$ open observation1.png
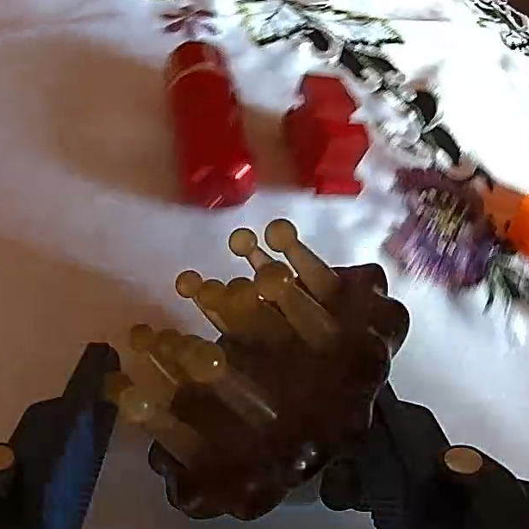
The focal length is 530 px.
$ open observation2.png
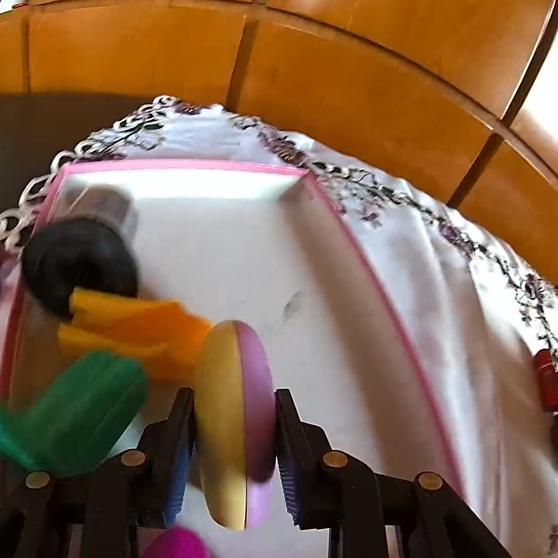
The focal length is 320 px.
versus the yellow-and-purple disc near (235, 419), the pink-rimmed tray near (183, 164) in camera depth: farther
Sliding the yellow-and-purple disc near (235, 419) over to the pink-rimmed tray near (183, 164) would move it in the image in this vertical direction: up.
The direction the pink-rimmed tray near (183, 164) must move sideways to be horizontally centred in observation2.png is right.
